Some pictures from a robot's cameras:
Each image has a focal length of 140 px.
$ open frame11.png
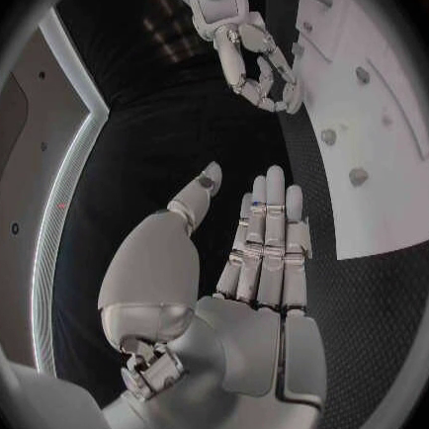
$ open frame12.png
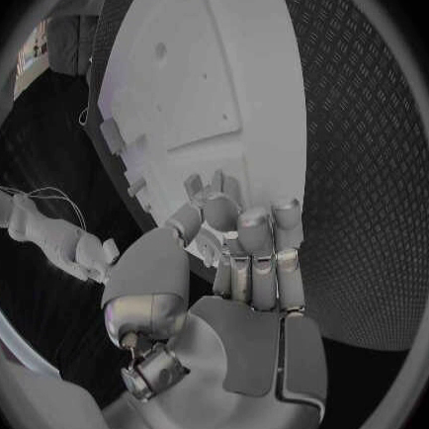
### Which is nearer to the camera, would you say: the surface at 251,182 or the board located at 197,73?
The board located at 197,73.

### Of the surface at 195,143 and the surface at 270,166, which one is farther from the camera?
The surface at 195,143.

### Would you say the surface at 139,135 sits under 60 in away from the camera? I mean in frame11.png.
Yes.

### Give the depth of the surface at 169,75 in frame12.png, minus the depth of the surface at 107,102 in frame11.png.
-46.7 in.

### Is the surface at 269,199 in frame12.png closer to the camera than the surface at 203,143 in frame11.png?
Yes.

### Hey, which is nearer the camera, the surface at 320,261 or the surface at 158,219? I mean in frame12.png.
The surface at 320,261.

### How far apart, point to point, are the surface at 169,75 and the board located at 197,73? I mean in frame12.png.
Roughly 1.4 in.

